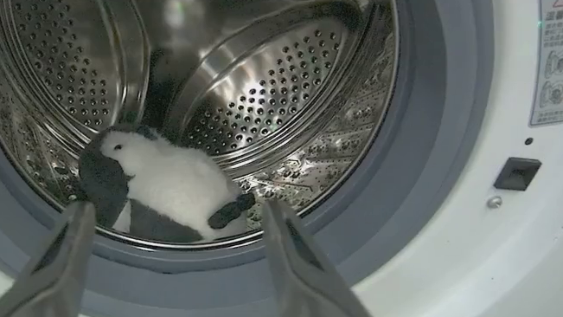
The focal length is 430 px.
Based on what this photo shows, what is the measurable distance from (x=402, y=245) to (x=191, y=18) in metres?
0.420

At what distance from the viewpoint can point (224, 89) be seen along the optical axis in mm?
640

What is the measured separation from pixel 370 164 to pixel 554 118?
0.362 ft

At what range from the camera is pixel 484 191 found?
301 millimetres

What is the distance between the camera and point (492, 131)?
0.280 meters

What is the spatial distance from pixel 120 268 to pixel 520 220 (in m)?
0.296

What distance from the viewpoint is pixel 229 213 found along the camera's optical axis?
0.443m

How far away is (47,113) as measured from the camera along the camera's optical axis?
0.563 metres

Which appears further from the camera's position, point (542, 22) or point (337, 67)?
point (337, 67)

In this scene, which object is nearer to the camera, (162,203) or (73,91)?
(162,203)

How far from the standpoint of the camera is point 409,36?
28.2cm

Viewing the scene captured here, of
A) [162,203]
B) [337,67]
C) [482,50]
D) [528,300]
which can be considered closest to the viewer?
[482,50]

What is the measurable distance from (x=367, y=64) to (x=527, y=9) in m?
0.380

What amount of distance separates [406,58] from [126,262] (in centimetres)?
27.1

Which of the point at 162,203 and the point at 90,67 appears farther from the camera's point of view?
the point at 90,67

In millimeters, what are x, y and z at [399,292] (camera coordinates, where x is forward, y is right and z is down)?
(336, 86, 101)

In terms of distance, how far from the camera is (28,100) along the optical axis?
54.0cm

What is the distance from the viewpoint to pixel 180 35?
23.03 inches

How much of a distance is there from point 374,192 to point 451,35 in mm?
122

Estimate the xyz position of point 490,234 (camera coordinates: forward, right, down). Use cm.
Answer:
(32.0, 14.0, 5.3)

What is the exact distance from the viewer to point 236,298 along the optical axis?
319 millimetres

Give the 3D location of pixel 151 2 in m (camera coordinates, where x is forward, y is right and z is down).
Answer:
(0.556, -0.175, -0.210)

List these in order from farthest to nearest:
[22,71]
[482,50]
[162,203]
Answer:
[22,71]
[162,203]
[482,50]
